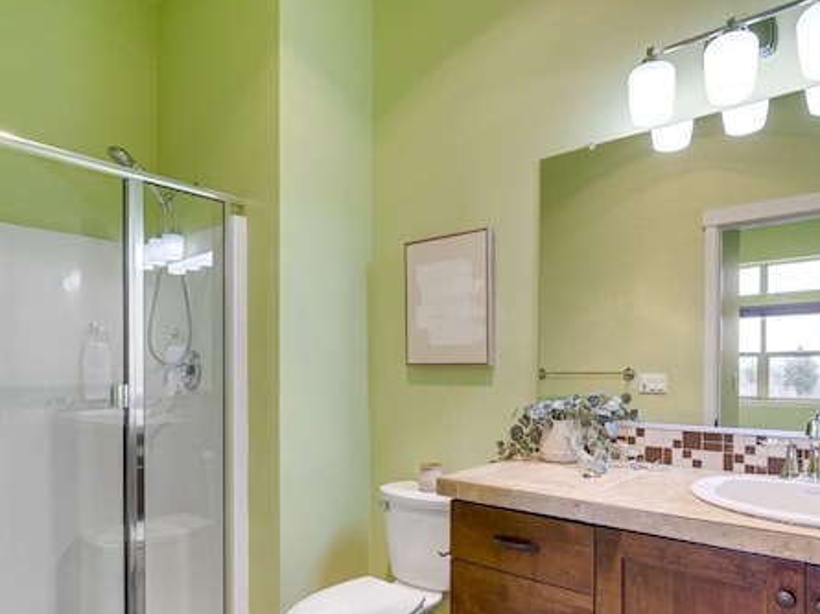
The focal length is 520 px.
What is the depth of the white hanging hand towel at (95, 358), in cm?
207.8
